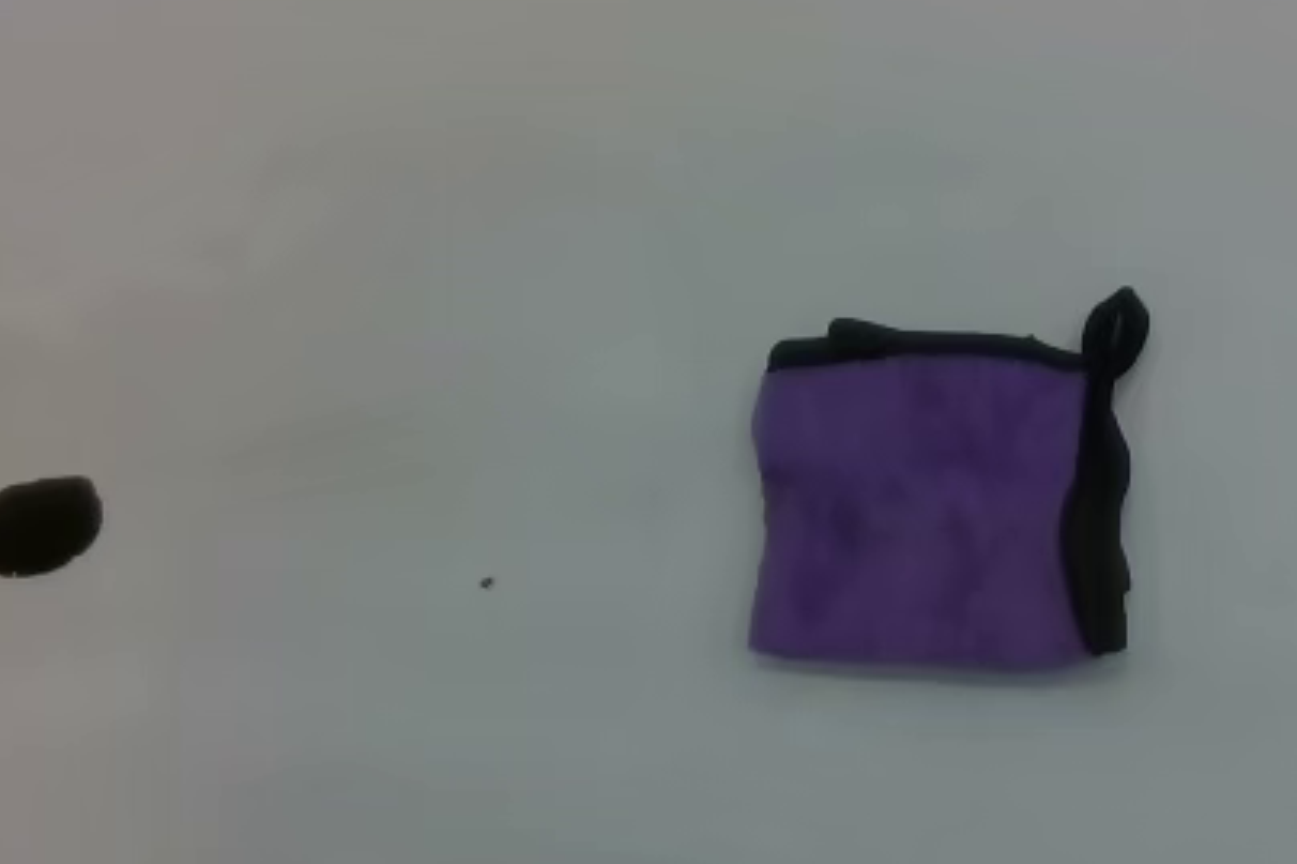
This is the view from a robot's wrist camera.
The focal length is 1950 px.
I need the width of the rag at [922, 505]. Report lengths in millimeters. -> 111 millimeters
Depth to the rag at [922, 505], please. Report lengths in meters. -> 0.58 meters
